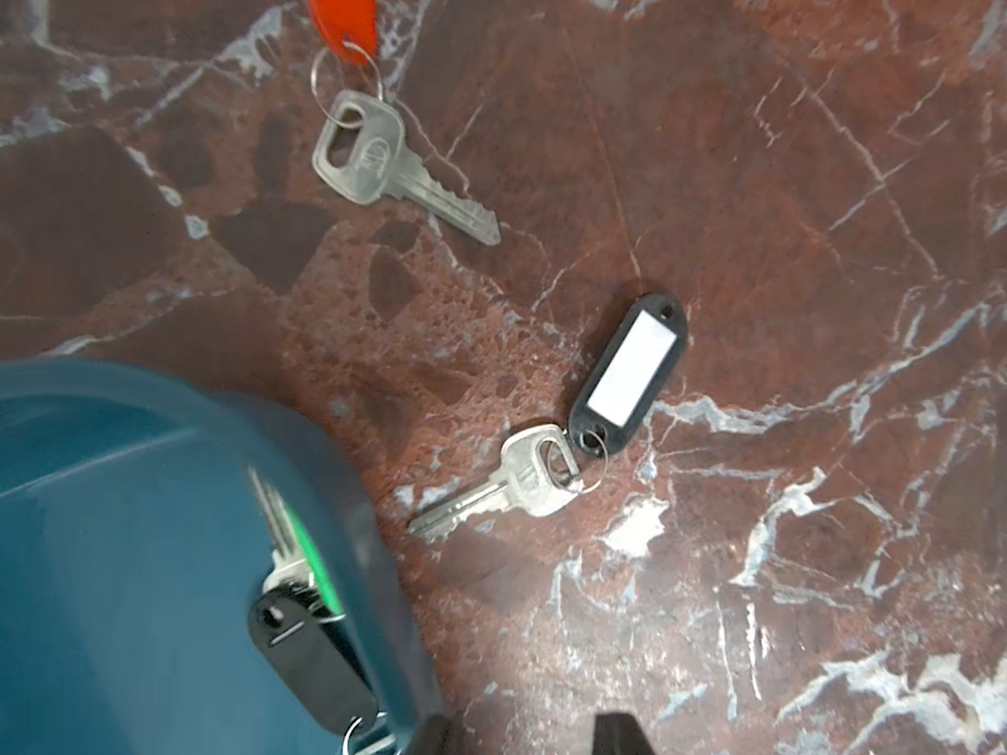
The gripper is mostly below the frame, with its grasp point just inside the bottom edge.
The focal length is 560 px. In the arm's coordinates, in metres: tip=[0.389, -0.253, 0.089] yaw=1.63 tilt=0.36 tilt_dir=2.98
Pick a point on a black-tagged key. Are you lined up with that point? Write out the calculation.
Black-tagged key: at (539, 472)
Spot straight below the gripper: (506, 573)
Gap right in the image ≈ 0.011 m
Gap up in the image ≈ 0.029 m
Image right, in the arm's axes = (cos(yaw), sin(yaw)) = (cos(1.63), sin(1.63)) = (-0.059, 0.998)
Image up, in the arm's axes = (-sin(yaw), cos(yaw)) = (-0.998, -0.059)
Move = gap right × image right + gap up × image up = 0.011 × (-0.059, 0.998) + 0.029 × (-0.998, -0.059) = (-0.030, 0.009) m
Goal = tip + move = (0.389, -0.253) + (-0.030, 0.009) = (0.359, -0.244) m
Length of the move = √((-0.030)² + 0.009²) = 0.031 m
Lined up (within 0.02 m)? 0.031 ≥ 0.02, so no
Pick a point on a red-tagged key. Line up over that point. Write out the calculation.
Red-tagged key: at (376, 162)
Spot straight below the gripper: (506, 573)
Gap right in the image ≈ -0.034 m
Gap up in the image ≈ 0.110 m
Image right, in the arm's axes = (cos(yaw), sin(yaw)) = (cos(1.63), sin(1.63)) = (-0.059, 0.998)
Image up, in the arm's axes = (-sin(yaw), cos(yaw)) = (-0.998, -0.059)
Move = gap right × image right + gap up × image up = -0.034 × (-0.059, 0.998) + 0.110 × (-0.998, -0.059) = (-0.108, -0.040) m
Goal = tip + move = (0.389, -0.253) + (-0.108, -0.040) = (0.281, -0.293) m
Length of the move = √((-0.108)² + (-0.040)²) = 0.115 m
Lined up before moving (within 0.02 m)? 0.115 ≥ 0.02, so no
